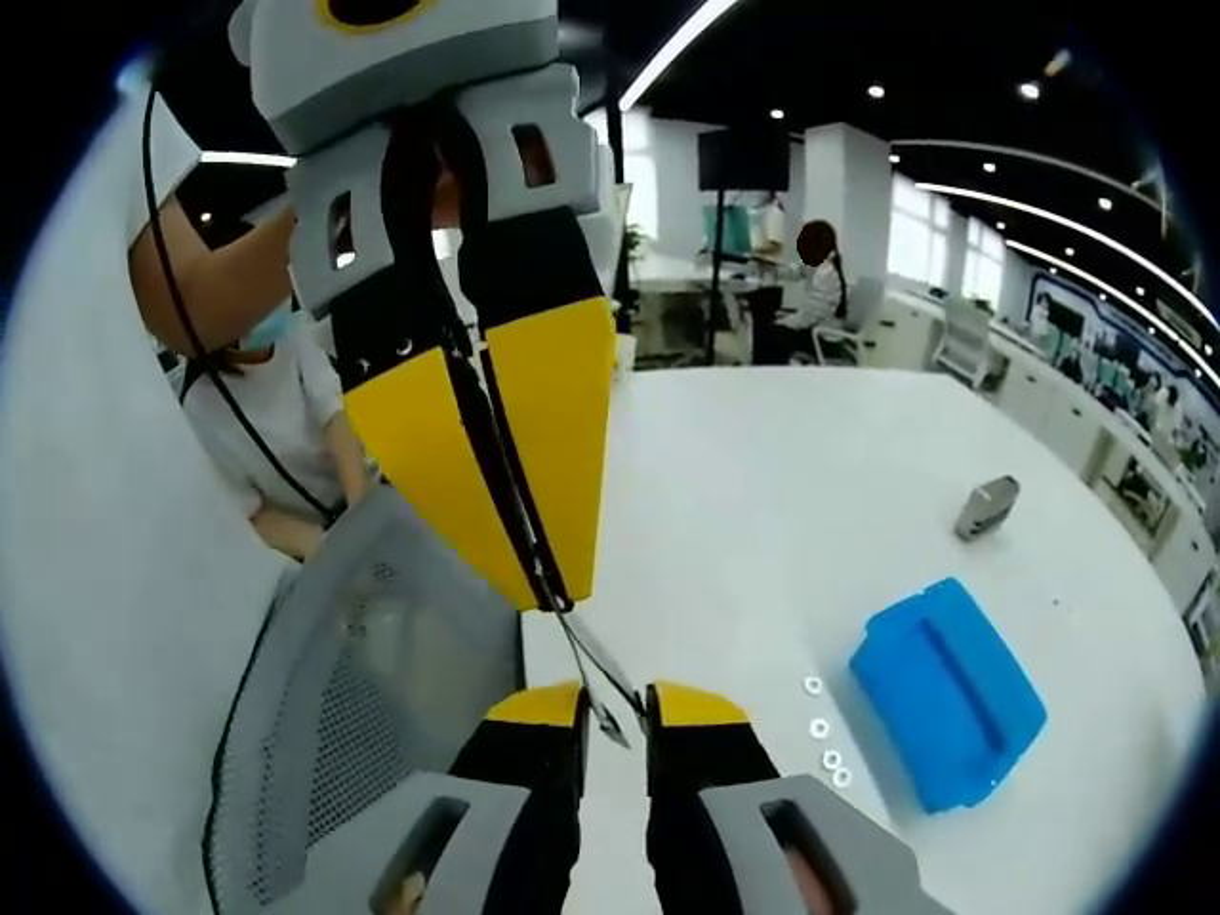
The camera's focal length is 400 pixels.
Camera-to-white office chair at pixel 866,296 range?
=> About 1821 mm.
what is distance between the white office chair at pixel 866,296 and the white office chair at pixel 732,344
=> About 904 mm.
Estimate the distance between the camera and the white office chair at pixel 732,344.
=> Looks like 2229 mm.
